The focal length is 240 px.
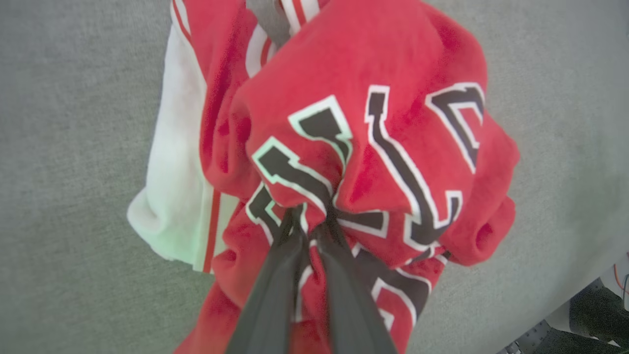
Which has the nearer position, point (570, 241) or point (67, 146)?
point (67, 146)

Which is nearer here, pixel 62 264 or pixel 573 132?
pixel 62 264

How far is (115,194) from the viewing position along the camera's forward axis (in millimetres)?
127

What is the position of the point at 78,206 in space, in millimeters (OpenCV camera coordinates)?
(-123, 19, 122)

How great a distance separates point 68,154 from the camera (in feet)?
0.404

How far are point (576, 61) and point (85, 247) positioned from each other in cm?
45.2

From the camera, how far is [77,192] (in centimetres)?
12.2

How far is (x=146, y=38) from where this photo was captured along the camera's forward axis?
5.42 inches

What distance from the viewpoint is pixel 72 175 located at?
0.402 ft

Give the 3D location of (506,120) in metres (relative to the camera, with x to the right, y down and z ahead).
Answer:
(0.165, -0.042, 0.199)

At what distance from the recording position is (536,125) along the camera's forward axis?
0.693ft

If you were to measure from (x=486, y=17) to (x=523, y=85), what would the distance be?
6.9cm

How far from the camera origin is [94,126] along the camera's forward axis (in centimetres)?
12.7

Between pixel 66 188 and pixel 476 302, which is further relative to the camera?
pixel 476 302

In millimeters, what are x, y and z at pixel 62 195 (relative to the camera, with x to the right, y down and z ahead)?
(-131, 13, 121)

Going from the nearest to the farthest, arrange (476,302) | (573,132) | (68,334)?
1. (68,334)
2. (476,302)
3. (573,132)

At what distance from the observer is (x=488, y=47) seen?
0.659 feet

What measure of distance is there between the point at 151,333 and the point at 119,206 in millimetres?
72

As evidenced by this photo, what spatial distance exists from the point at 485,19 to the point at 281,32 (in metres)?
0.187

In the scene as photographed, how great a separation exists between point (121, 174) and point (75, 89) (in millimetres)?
54

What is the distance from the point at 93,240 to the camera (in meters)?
0.122

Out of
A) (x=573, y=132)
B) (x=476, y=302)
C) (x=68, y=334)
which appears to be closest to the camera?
(x=68, y=334)

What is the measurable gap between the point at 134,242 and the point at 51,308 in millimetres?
53
